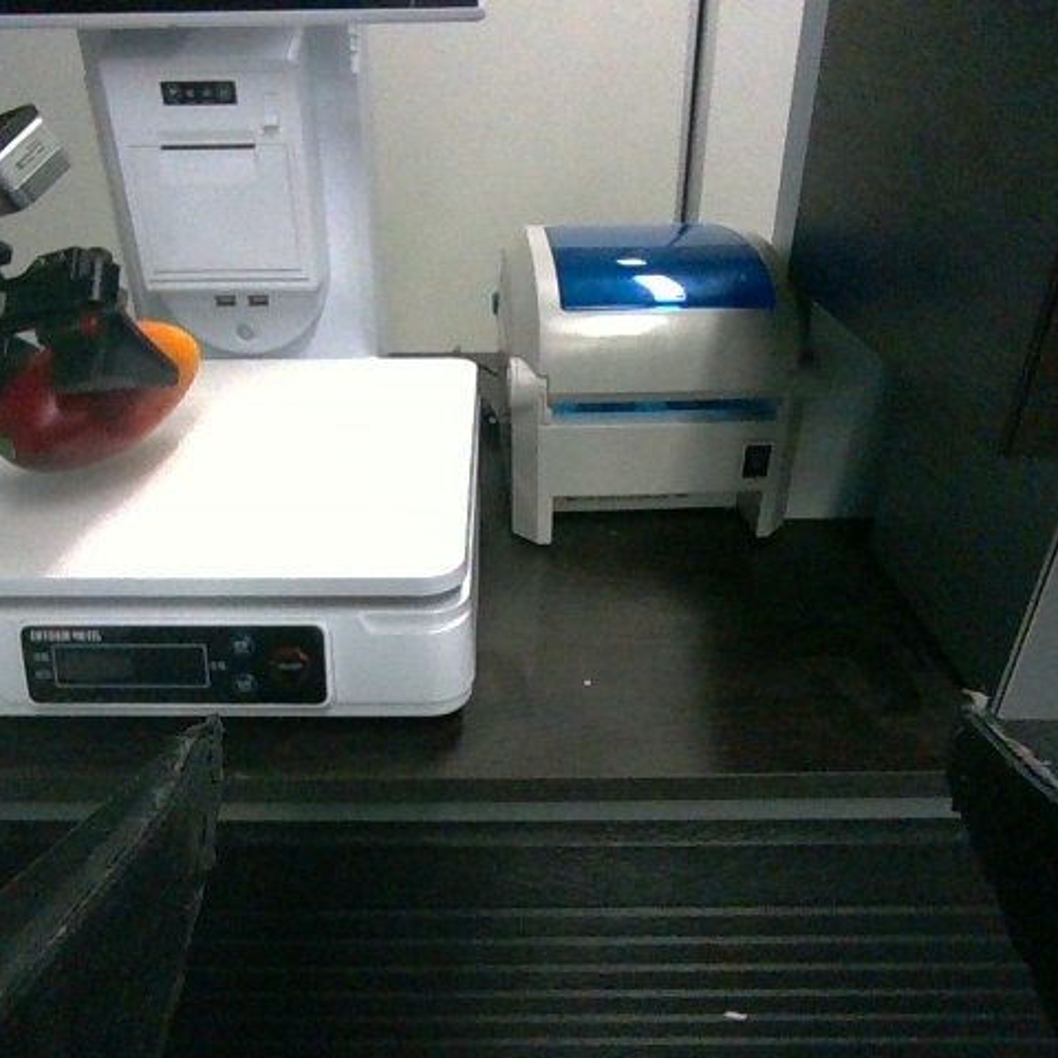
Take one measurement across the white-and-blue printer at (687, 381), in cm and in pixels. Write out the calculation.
True size ≈ 16.4 cm
Endpoints: (507, 385), (789, 379)
Size in pixels = sqrt((789 - 507)^2 + (385 - 379)^2) = 282 px
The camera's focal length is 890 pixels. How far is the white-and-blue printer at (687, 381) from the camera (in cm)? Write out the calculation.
Depth = focal length * true size / size in pixels = 890 * 16.4 / 282 = 51.8 cm
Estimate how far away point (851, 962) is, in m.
0.449
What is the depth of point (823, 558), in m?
0.550
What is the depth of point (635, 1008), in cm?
46.0
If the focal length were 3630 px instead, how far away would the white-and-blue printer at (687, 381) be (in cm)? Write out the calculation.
Depth = focal length * true size / size in pixels = 3630 * 16.4 / 282 = 211.1 cm
